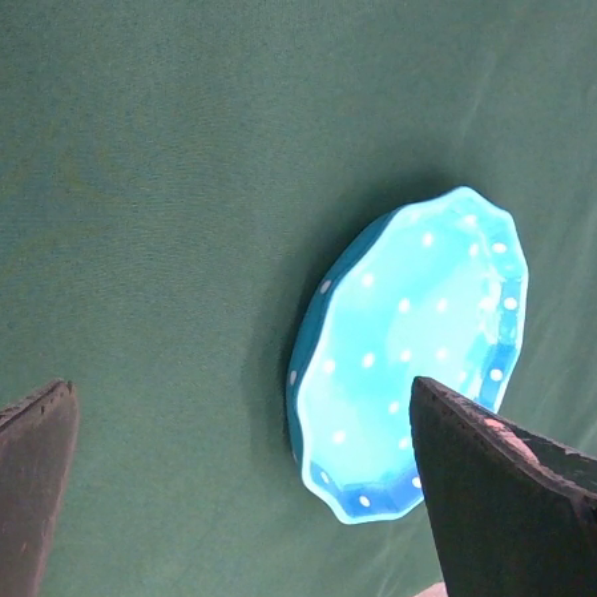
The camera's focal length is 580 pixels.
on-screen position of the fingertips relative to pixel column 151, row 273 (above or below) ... Below.
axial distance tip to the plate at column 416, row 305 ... 13.4 cm.
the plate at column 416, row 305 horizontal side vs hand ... Right.
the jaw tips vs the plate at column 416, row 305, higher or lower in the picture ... Lower.
